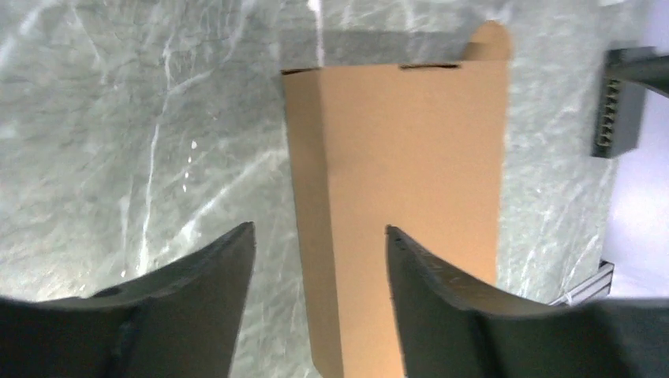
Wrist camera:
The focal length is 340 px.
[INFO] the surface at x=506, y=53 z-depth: 32 centimetres
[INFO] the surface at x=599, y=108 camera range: 51 centimetres
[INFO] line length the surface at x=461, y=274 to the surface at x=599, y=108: 58 centimetres
